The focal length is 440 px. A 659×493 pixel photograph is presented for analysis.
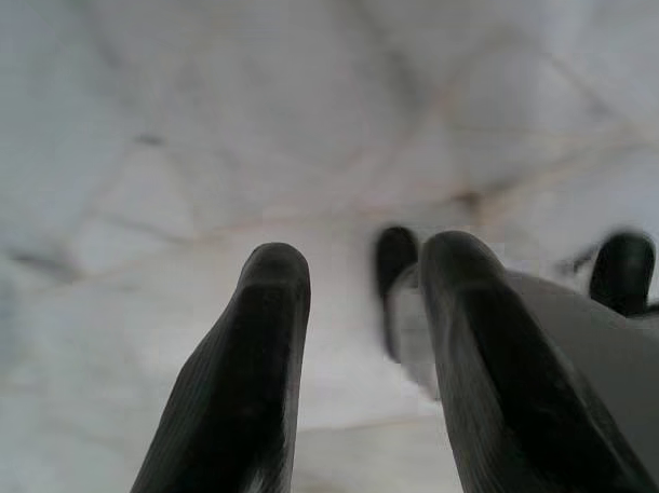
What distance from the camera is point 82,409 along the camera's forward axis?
75.1 centimetres

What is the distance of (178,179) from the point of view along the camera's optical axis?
0.645m

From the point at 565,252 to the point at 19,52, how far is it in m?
1.013

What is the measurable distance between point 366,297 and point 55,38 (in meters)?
0.752

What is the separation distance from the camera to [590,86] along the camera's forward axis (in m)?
0.593

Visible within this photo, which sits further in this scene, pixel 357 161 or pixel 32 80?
pixel 32 80

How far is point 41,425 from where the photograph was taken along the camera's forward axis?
0.765m

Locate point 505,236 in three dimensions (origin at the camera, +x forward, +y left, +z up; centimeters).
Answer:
(61.5, -24.8, 1.3)

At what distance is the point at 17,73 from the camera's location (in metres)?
0.826

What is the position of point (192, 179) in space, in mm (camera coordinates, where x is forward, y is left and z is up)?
(637, 198, 97)

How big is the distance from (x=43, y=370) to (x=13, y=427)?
122 millimetres

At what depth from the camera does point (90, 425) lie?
753 mm

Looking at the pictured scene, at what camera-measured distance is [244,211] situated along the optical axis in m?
0.627

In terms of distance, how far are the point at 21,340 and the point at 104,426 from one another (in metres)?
0.206

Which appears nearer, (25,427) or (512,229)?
(512,229)

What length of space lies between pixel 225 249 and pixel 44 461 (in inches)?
20.67

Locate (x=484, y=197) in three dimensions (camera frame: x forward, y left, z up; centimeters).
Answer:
(61.1, -21.7, 6.8)

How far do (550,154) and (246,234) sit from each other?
1.441 ft

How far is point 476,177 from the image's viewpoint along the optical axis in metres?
0.608

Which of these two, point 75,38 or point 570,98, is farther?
point 75,38

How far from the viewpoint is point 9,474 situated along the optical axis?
78.1 centimetres
